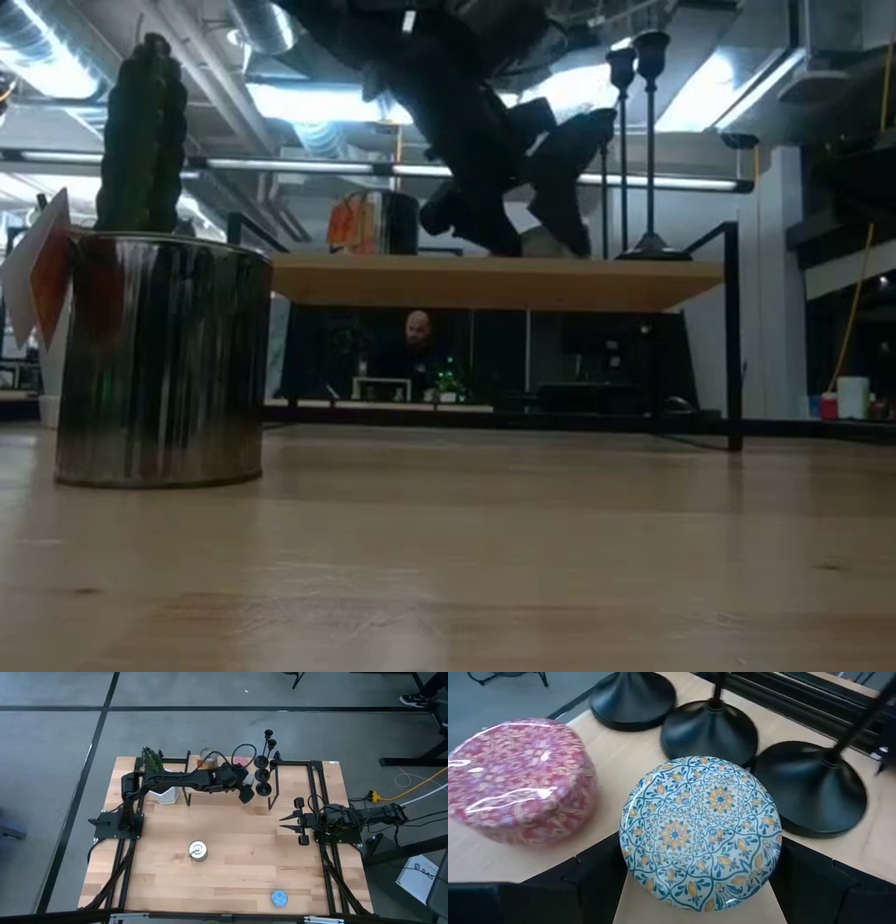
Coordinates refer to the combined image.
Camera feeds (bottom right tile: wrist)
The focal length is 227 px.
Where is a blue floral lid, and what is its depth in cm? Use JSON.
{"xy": [703, 829], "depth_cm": 8.6}
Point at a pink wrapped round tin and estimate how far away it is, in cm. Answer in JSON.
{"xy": [518, 777], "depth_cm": 9.8}
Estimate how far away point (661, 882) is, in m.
0.082
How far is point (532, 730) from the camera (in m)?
0.111
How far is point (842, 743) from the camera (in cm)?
10.9
